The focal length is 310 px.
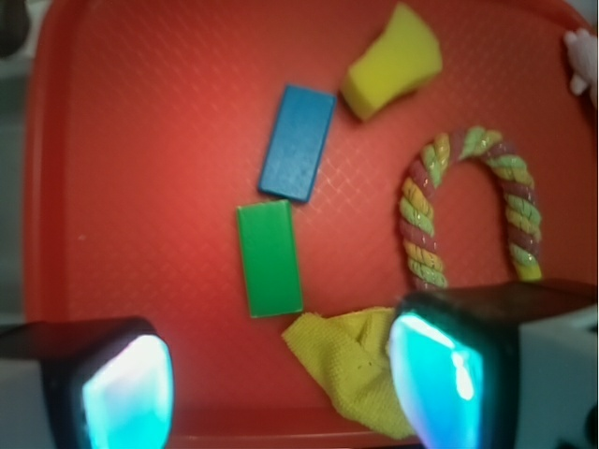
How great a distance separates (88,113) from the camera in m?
0.167

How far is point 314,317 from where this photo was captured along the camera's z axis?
163 millimetres

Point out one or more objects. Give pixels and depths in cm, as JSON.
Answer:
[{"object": "green rectangle", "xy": [270, 259], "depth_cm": 16.0}, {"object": "blue block", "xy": [298, 142], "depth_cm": 16.1}]

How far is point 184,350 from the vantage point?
17.2cm

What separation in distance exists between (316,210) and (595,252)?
7.82 inches

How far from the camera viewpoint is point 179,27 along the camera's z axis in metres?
0.170

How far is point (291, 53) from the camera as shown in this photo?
174 millimetres

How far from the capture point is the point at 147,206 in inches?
6.68

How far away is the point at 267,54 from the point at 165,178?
0.091 meters

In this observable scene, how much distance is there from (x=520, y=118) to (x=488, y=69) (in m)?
0.037

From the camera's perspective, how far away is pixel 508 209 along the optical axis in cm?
17.6

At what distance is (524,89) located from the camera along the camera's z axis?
0.606 feet

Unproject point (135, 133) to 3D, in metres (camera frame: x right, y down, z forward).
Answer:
(-0.083, -0.053, 0.169)

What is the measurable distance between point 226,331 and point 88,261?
87mm

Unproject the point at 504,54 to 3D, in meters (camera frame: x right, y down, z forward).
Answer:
(0.142, -0.112, 0.183)
